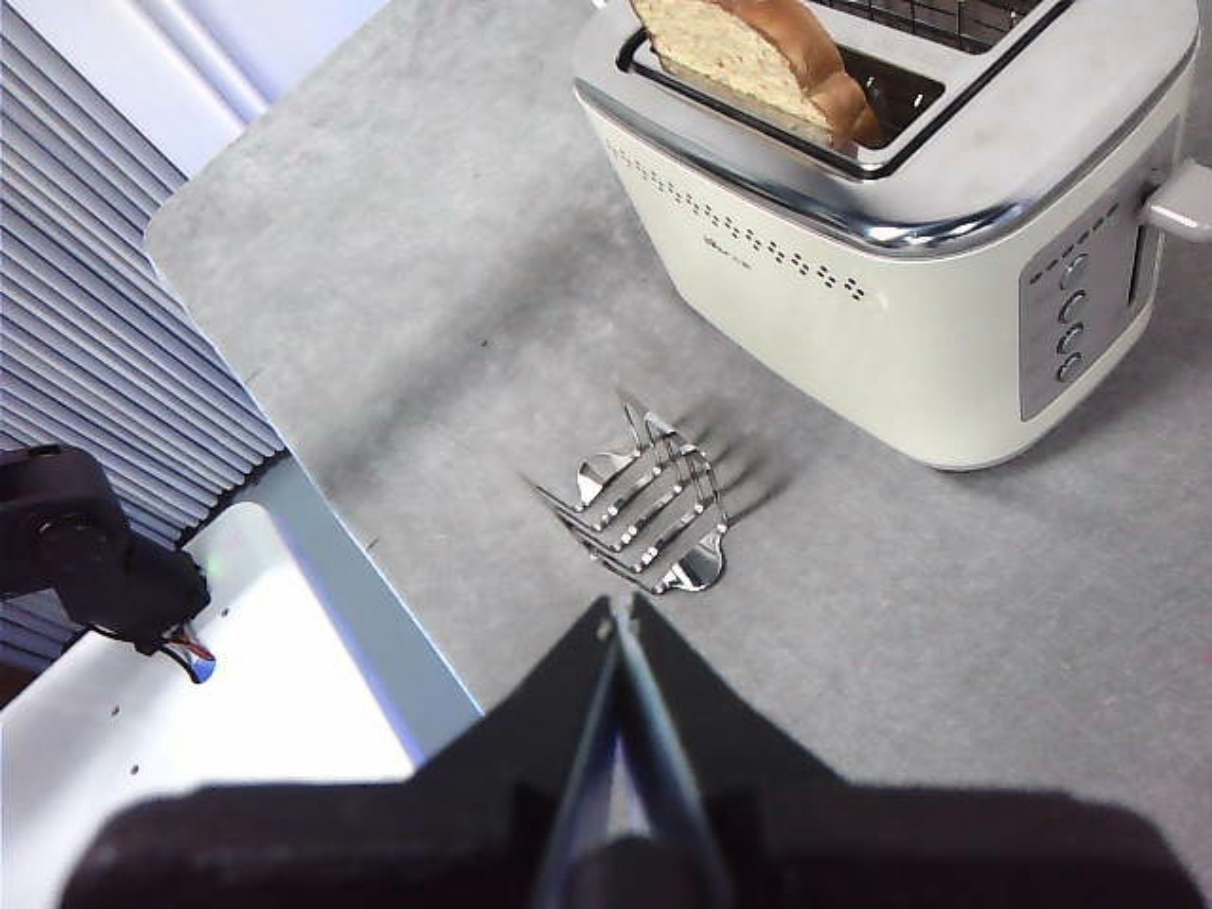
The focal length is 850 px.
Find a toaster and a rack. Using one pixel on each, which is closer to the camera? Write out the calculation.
Toaster: pixel (909, 228), depth ≈ 28.5 cm
Rack: pixel (648, 500), depth ≈ 48.5 cm
Depths: 28.5 < 48.5
Answer: toaster
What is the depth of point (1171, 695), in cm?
34.6
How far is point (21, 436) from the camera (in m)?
1.457
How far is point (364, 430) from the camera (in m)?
0.600
